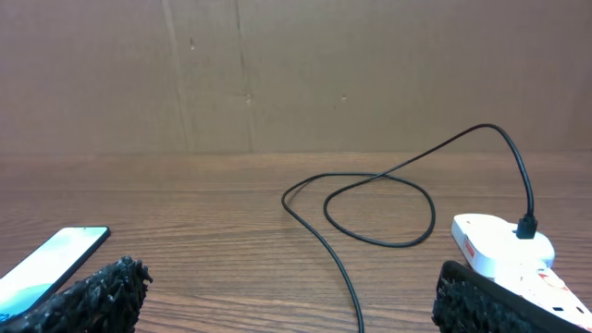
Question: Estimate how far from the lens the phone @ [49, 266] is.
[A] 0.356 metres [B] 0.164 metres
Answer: A

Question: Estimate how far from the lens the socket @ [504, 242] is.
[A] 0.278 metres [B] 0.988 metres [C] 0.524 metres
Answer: A

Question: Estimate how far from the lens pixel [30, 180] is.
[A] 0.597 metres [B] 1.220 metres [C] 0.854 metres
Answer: A

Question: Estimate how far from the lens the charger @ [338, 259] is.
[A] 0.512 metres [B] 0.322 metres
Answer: B

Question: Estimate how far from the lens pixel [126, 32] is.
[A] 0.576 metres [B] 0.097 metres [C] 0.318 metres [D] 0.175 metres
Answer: A

